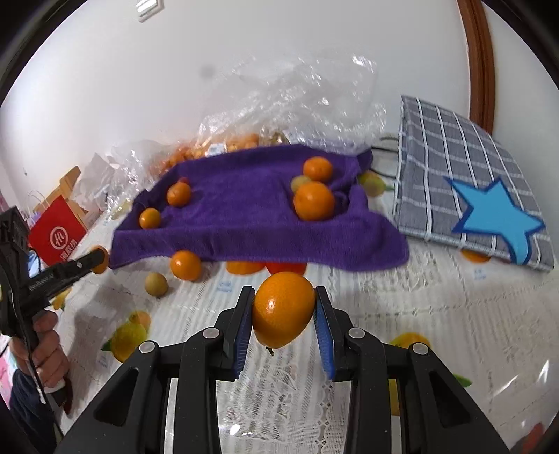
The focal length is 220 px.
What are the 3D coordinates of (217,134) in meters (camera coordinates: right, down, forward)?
(-0.152, -0.236, 0.435)

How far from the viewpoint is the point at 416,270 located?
0.537ft

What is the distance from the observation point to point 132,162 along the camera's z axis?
355 mm

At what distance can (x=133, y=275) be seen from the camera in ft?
0.749

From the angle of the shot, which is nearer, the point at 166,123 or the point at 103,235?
the point at 103,235

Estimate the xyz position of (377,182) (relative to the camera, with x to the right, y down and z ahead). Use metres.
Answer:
(0.132, -0.077, 0.275)

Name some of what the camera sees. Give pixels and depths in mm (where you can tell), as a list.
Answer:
- blue star (482,196)
- pale round fruit (156,285): 187 mm
- purple towel (245,210): 270 mm

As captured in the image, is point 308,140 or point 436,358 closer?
point 436,358

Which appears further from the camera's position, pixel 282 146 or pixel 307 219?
pixel 282 146

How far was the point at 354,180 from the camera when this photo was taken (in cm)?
23.1

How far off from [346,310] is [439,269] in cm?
9.8

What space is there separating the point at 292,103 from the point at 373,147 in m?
0.172

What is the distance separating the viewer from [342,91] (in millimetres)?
266

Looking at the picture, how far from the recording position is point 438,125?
0.840ft

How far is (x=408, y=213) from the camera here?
0.187 metres

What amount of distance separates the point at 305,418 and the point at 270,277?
0.316 feet

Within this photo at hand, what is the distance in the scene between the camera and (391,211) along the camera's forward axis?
0.228 meters

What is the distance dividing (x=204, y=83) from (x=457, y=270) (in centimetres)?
61.5
